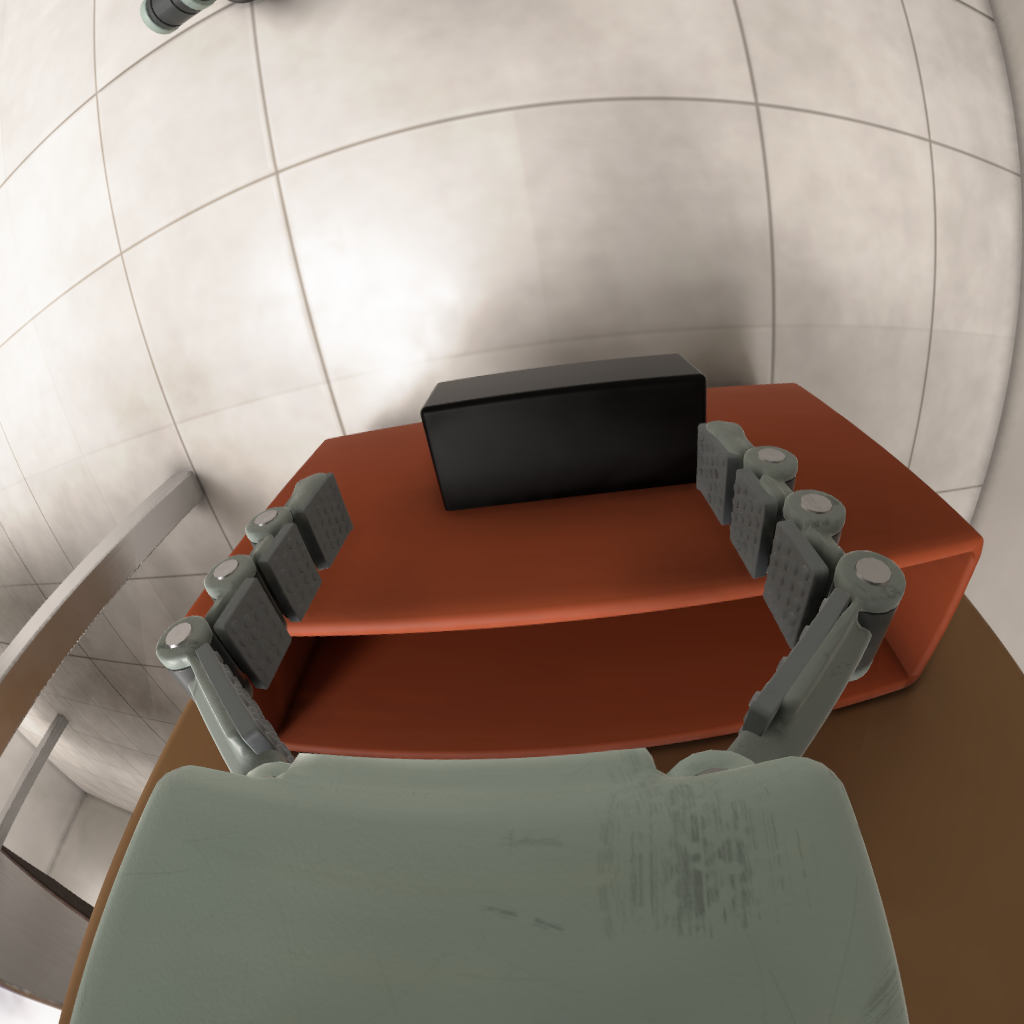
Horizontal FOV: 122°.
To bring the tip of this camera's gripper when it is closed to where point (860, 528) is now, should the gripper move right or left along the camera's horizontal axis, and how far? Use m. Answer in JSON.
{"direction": "right", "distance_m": 0.138}

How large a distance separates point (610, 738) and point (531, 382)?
16.4 cm

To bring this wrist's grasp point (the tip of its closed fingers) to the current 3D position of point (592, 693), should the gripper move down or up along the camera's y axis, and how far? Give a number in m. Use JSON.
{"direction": "down", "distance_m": 0.102}

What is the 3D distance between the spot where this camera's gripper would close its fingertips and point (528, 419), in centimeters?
5.1

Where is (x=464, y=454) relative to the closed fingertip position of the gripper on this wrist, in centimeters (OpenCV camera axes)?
(-2.1, -1.3, 5.3)

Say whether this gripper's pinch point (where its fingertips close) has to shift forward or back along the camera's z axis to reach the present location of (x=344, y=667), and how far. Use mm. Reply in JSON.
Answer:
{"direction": "forward", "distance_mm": 116}

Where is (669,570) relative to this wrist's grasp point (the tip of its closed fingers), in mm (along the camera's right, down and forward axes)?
(54, 31, 10)

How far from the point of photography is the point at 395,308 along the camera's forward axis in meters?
0.549

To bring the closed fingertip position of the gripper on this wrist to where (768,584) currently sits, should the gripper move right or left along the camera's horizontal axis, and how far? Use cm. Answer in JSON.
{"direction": "right", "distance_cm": 5.7}

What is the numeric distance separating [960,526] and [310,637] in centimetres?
35.6

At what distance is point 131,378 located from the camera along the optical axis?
23.31 inches

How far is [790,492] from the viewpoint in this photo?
10.0cm

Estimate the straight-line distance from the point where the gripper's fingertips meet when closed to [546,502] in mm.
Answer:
63

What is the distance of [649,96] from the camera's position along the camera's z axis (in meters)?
0.392

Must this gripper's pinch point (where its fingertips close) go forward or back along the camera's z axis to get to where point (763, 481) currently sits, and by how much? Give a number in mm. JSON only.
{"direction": "back", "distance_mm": 46}

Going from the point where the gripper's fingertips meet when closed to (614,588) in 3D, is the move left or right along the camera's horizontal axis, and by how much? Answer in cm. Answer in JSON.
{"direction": "right", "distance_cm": 3.4}

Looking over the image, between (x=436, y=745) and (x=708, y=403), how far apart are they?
0.253m

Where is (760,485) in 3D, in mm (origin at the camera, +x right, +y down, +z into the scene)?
(59, -6, 103)

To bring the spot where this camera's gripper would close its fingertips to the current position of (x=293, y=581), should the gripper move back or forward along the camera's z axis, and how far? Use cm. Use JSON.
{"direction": "back", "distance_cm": 2.9}

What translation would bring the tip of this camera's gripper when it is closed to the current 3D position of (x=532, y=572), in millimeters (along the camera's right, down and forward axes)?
(7, 33, 22)
